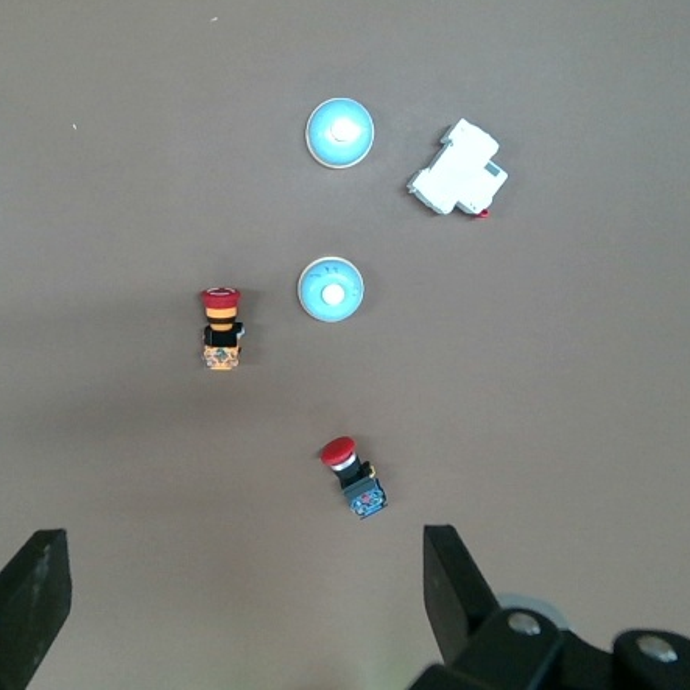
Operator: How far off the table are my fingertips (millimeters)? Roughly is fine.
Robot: about 447 millimeters
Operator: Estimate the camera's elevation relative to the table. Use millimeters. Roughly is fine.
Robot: about 597 millimeters
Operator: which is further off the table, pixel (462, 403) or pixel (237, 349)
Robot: pixel (237, 349)
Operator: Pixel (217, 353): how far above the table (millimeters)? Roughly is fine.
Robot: about 26 millimeters
